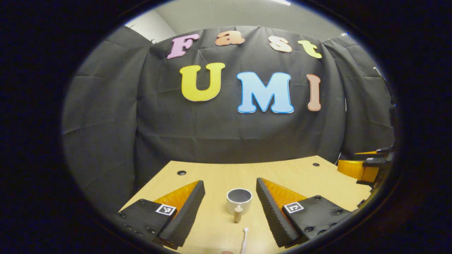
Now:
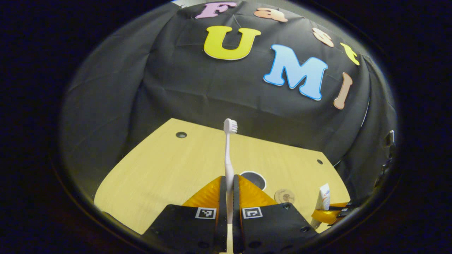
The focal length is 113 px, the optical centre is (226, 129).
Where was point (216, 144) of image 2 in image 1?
[212, 176]
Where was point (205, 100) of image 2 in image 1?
[195, 140]
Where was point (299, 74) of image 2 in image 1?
[267, 95]
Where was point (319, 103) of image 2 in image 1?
[293, 114]
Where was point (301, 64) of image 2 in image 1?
[265, 85]
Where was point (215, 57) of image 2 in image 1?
[194, 100]
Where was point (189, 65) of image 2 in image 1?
[174, 112]
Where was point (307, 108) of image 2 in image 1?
[285, 123]
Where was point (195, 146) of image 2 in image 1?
[194, 180]
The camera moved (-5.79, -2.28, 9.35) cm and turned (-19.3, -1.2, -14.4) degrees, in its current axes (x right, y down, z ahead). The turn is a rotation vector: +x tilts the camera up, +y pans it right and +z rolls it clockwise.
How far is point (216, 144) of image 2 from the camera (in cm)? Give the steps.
Same point in image 1: (212, 176)
Lens distortion: too large to triangulate
Estimated depth ~ 52.8 cm
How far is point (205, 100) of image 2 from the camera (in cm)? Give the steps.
Same point in image 1: (195, 140)
Lens distortion: too large to triangulate
Estimated depth ~ 60.3 cm
